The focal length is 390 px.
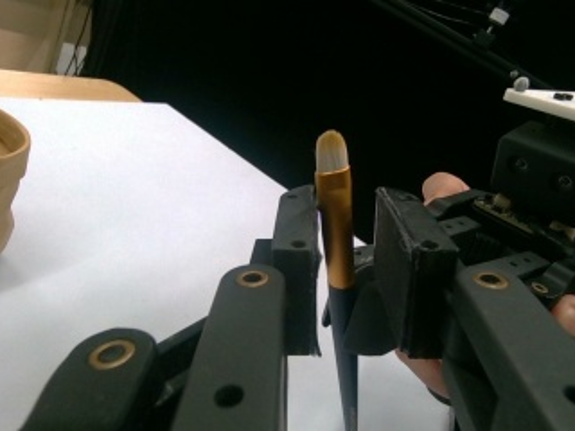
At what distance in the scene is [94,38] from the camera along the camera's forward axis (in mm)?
1388

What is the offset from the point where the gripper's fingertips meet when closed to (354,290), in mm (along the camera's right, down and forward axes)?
(3, 13, -7)

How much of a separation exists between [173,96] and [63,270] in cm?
123.0

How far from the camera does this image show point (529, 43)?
100.1 centimetres

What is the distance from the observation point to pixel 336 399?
0.270 metres

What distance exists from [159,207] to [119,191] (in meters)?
0.036

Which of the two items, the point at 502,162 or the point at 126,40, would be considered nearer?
the point at 502,162

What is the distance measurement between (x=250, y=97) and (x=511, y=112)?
0.760 metres

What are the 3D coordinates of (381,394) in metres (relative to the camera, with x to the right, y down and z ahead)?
(0.073, 0.137, 0.295)

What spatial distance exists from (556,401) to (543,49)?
1.233 meters

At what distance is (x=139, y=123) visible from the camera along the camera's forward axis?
19.25 inches

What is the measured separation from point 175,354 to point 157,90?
4.807 feet

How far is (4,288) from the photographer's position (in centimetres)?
22.2

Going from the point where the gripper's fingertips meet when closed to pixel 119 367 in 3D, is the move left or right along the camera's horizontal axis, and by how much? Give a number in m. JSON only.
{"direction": "left", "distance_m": 0.039}

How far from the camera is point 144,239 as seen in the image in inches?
12.35

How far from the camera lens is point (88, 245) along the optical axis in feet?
0.919

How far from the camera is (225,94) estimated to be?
1286mm

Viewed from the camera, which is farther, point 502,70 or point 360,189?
point 360,189

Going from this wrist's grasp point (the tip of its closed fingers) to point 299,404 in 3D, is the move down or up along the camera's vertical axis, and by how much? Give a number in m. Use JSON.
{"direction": "down", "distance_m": 0.115}

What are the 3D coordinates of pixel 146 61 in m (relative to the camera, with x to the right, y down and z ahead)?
(-0.489, -0.535, 1.378)

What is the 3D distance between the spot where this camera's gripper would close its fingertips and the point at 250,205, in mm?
344

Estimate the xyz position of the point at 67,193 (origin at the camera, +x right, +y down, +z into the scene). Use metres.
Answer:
(-0.173, -0.018, 0.315)

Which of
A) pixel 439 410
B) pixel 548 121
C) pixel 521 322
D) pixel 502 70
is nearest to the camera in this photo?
pixel 521 322

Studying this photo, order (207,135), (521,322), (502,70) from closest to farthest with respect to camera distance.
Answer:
(521,322) < (207,135) < (502,70)

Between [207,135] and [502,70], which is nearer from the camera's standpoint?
[207,135]

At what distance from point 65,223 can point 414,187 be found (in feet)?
3.286

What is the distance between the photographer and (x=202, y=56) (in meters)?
1.293
